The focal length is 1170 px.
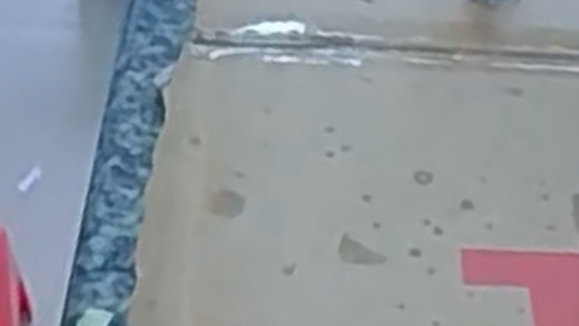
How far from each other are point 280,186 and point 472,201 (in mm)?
62

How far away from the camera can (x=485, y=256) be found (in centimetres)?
35.9

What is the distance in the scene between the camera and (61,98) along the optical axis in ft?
5.499

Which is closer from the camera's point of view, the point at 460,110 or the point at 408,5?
the point at 460,110

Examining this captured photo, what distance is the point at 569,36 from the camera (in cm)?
44.4

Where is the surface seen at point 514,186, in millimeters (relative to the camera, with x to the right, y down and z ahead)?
(73, 8, 380)

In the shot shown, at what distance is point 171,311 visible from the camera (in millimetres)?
339

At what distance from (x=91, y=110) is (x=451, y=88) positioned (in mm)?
1255

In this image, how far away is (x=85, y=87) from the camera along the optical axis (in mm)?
1697

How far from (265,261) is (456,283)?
57 mm

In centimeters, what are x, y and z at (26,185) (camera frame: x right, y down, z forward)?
(-32.1, 2.6, 148.5)

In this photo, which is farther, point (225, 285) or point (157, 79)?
point (157, 79)

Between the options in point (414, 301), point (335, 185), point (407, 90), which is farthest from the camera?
point (407, 90)

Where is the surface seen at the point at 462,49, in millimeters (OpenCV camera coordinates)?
(64, -42, 434)

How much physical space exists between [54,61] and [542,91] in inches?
54.96

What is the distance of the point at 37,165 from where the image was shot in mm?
1513

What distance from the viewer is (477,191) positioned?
1.237 feet

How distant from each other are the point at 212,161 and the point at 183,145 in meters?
0.012

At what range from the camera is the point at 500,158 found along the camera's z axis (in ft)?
1.277

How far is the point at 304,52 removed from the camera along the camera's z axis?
429 millimetres

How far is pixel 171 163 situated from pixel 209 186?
0.017 metres

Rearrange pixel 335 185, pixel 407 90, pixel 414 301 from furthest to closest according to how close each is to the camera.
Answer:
1. pixel 407 90
2. pixel 335 185
3. pixel 414 301

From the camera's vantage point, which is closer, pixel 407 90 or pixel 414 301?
pixel 414 301
